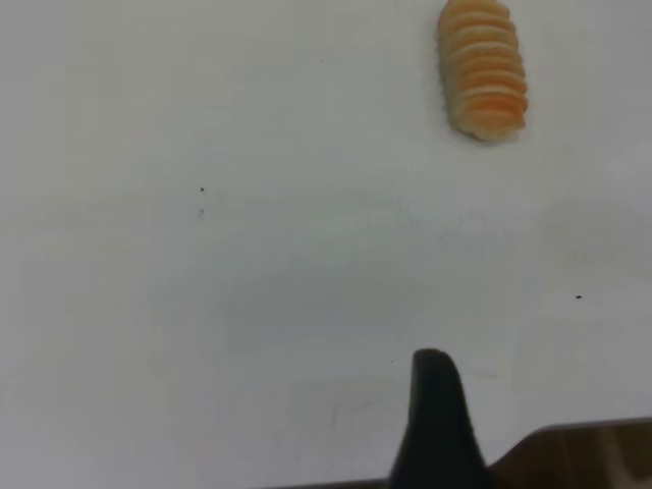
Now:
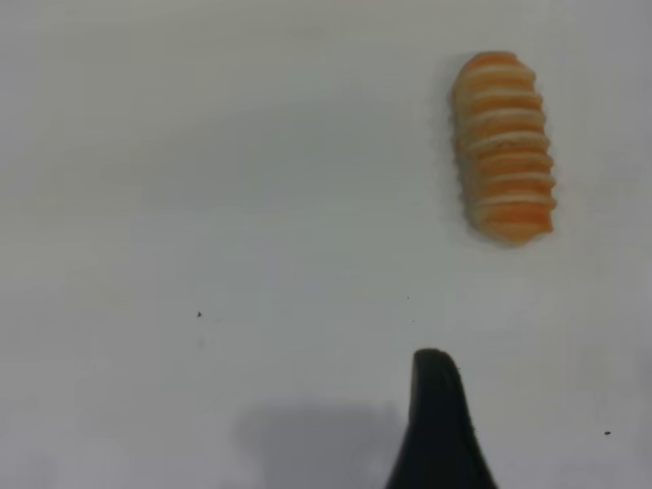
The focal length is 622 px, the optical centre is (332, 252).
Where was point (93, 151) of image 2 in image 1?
[119, 62]
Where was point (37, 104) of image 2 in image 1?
[75, 27]
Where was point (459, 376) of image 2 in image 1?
[440, 247]
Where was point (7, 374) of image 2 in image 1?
[20, 230]
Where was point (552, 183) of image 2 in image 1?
[525, 87]
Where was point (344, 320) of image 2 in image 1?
[335, 199]
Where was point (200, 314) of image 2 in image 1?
[202, 188]
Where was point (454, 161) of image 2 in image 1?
[439, 80]
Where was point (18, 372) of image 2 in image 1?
[31, 228]
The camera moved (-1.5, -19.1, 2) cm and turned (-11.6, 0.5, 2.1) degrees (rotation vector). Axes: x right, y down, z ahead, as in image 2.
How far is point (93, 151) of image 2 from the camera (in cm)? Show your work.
Same point in image 1: (119, 62)
Lens distortion: small
With the camera's turn undone = (119, 62) rotated by (11.6, -0.5, -2.1) degrees = (84, -79)
Disparity in y = -79 - 151 = -230 px
Pixels from centre = -79 - 252 = -331 px
Depth = (focal length · move down - pixels from centre · move ahead) / disparity = (622 · (-19.1) - (-331) · 2) / (-230) = (-11880.2 - (-662)) / (-230) = -11218.2 / (-230) = 48.8 cm
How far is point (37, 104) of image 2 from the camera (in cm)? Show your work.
Same point in image 1: (75, 27)
Lens distortion: small
With the camera's turn undone = (75, 27) rotated by (11.6, -0.5, -2.1) degrees = (31, -119)
Disparity in y = -119 - 104 = -223 px
Pixels from centre = -119 - 252 = -371 px
Depth = (focal length · move down - pixels from centre · move ahead) / disparity = (622 · (-19.1) - (-371) · 2) / (-223) = (-11880.2 - (-742)) / (-223) = -11138.2 / (-223) = 49.9 cm
